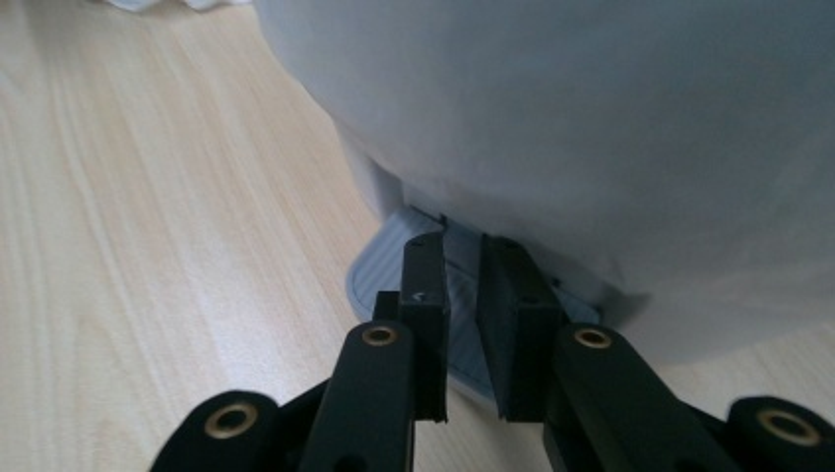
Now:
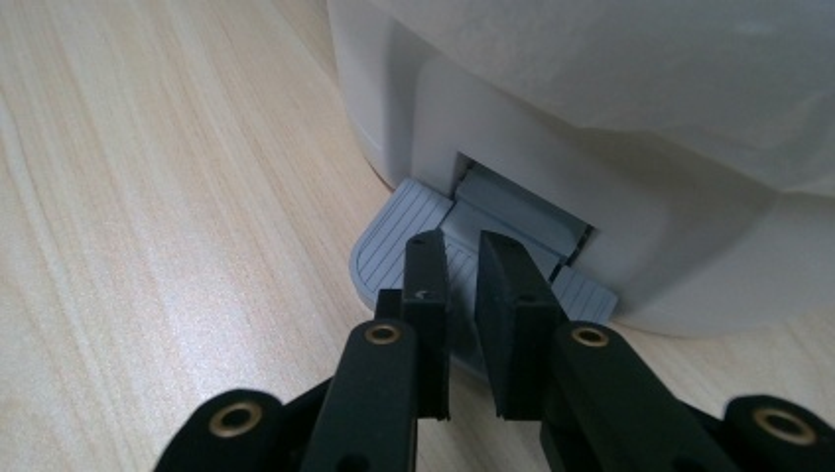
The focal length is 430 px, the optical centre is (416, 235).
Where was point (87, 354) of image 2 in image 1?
[158, 383]
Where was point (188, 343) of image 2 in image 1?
[233, 373]
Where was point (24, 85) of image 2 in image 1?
[99, 157]
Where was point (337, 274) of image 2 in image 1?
[351, 312]
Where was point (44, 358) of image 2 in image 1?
[127, 387]
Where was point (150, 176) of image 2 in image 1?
[198, 231]
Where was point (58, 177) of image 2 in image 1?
[128, 236]
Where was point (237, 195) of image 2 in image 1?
[268, 245]
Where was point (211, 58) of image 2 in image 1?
[244, 121]
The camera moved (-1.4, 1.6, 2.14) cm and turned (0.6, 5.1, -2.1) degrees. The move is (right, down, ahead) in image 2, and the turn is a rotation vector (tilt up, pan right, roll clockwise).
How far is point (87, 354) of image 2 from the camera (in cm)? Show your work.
Same point in image 1: (158, 383)
Lens distortion: small
With the camera's turn undone = (158, 383) rotated by (-0.6, -5.1, 2.1) degrees = (96, 386)
Parallax in y = 386 - 354 = 32 px
Pixels from centre = 386 - 235 = 151 px
Depth = (focal length * move down - pixels from centre * move ahead) / parallax = (430 * 1.6 - 151 * 2.14) / 32 = (688 - 323.14) / 32 = 364.86 / 32 = 11.4 cm
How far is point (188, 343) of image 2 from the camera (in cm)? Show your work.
Same point in image 1: (233, 373)
Lens distortion: small
With the camera's turn undone = (233, 373) rotated by (-0.6, -5.1, 2.1) degrees = (180, 376)
Parallax in y = 376 - 343 = 33 px
Pixels from centre = 376 - 235 = 141 px
Depth = (focal length * move down - pixels from centre * move ahead) / parallax = (430 * 1.6 - 141 * 2.14) / 33 = (688 - 301.74) / 33 = 386.26 / 33 = 11.7 cm
